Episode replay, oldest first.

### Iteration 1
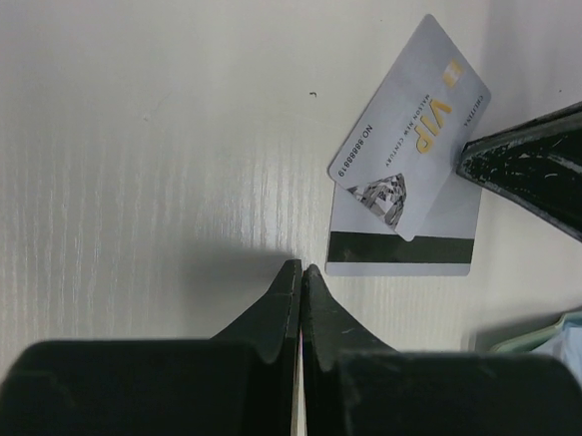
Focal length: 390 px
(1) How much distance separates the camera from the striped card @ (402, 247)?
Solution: Roughly 17.6 cm.
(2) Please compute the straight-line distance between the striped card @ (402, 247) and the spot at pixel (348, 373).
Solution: ~15.0 cm

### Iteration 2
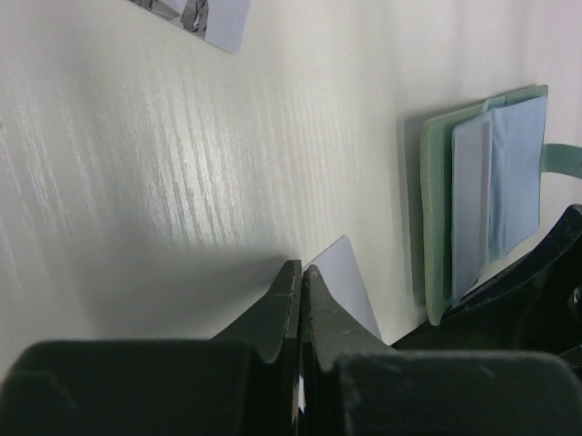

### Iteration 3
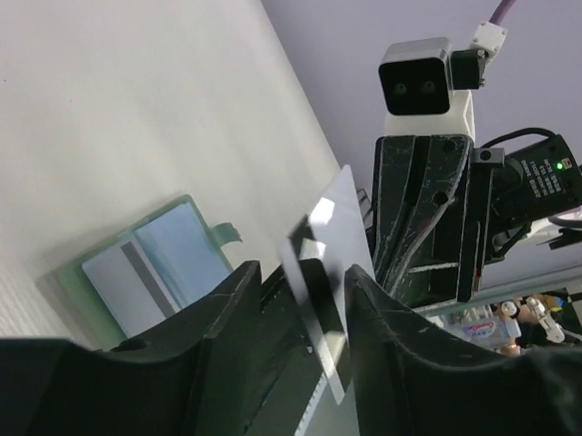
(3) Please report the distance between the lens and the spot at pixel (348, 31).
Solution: It's about 72.2 cm away.

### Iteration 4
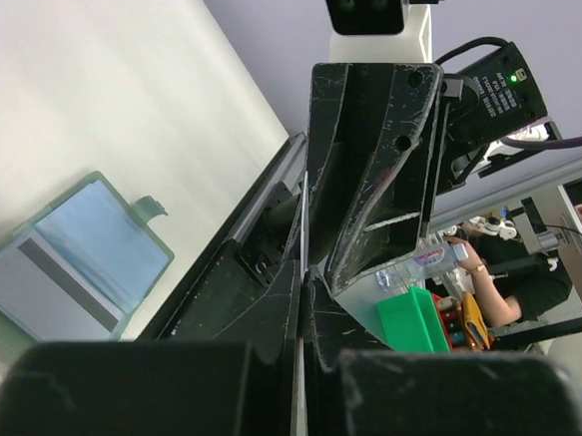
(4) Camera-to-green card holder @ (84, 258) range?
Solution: Maybe 29.0 cm.
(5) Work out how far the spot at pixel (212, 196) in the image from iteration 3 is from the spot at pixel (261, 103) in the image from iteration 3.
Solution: roughly 22.0 cm
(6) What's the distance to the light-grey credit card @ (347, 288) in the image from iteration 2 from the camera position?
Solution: The light-grey credit card @ (347, 288) in the image from iteration 2 sits about 17.4 cm away.
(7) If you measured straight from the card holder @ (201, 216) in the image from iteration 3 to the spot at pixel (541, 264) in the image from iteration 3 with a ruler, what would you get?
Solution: Best guess: 67.5 cm.
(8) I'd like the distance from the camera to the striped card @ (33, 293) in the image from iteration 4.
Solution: It's about 24.6 cm away.
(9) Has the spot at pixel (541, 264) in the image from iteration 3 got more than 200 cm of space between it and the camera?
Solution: No
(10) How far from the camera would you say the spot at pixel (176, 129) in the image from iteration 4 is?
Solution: About 45.8 cm from the camera.
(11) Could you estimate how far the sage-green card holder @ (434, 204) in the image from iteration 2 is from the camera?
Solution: 18.2 cm.
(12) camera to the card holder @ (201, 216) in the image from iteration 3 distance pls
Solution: 38.5 cm or so.
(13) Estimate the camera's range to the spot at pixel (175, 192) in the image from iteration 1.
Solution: It's about 13.1 cm away.
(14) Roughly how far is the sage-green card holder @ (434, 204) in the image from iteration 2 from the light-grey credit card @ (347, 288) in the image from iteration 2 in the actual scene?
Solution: That's roughly 5.8 cm.
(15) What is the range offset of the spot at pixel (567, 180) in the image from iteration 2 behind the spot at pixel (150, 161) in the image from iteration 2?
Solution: The spot at pixel (567, 180) in the image from iteration 2 sits 21.3 cm further back.
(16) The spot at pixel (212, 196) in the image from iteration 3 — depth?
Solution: 41.5 cm or so.
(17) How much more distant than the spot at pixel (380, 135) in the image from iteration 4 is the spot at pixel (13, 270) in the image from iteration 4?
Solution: By about 5.0 cm.
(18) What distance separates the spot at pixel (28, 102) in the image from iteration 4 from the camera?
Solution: It's roughly 31.2 cm from the lens.
